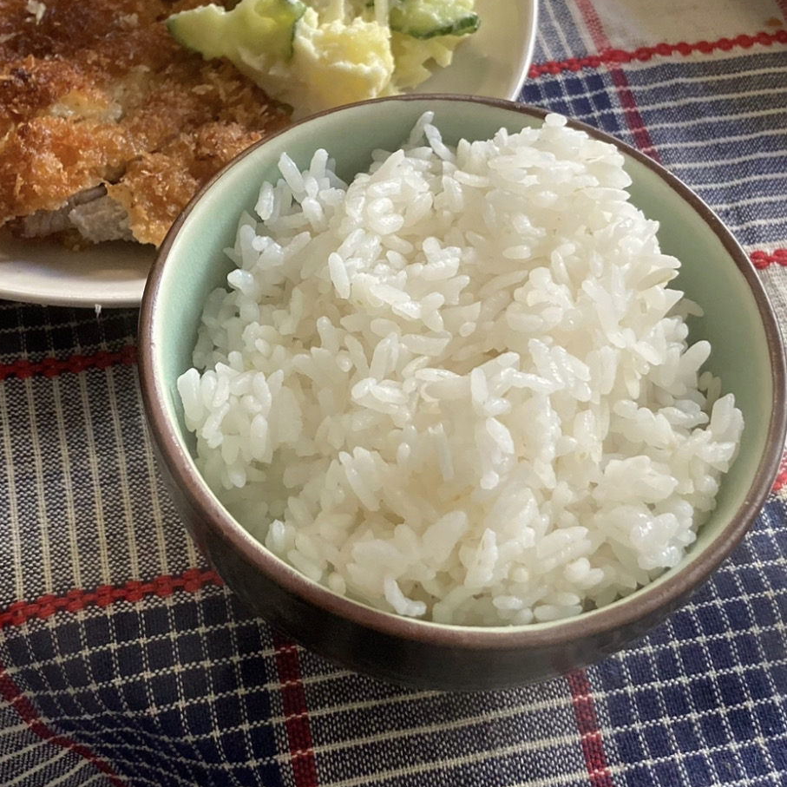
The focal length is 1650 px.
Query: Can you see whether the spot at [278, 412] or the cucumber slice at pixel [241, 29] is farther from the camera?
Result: I'd go with the cucumber slice at pixel [241, 29].
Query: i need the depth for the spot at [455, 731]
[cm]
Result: Its depth is about 33 centimeters.
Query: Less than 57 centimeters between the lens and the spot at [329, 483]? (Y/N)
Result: Y
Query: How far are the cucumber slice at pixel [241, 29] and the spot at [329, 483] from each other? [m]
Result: Close to 0.14 meters.
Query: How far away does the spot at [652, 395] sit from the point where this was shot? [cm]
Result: Estimated at 33 centimeters.
